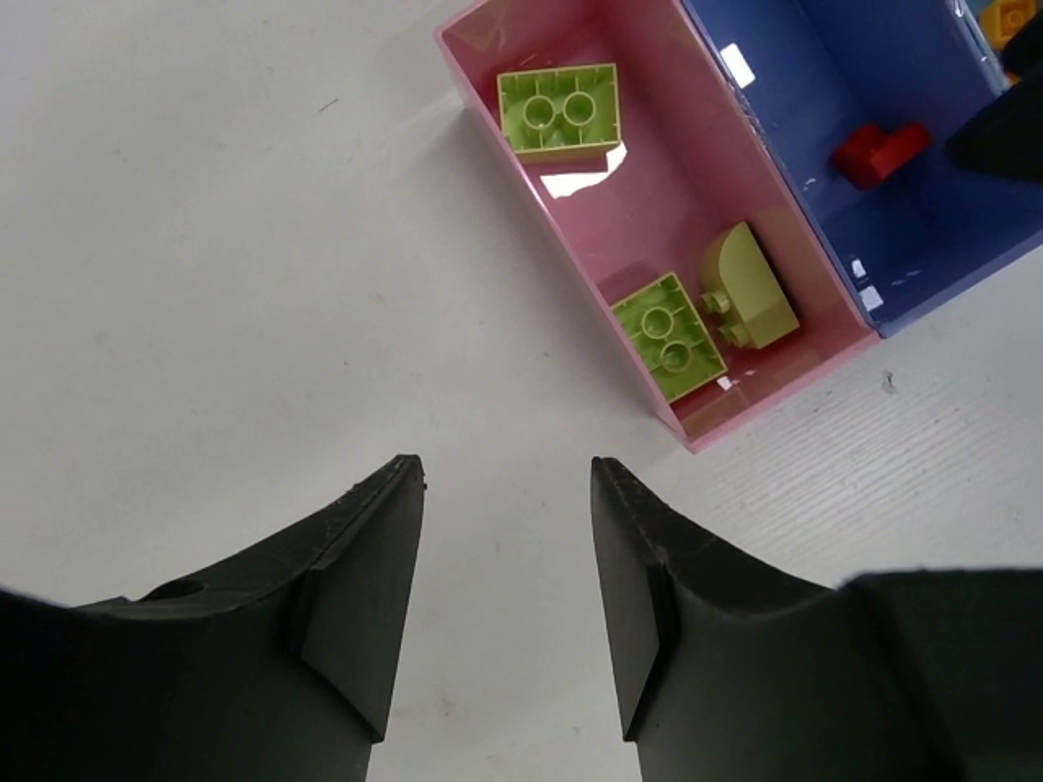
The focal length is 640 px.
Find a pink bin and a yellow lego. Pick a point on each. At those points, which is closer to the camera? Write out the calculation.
Pink bin: at (636, 215), depth ≈ 27.8 cm
Yellow lego: at (743, 294), depth ≈ 25.0 cm
Comparison: 25.0 < 27.8
Closer to the camera: yellow lego
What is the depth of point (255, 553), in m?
0.090
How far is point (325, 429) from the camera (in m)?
0.296
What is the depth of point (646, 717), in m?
0.082
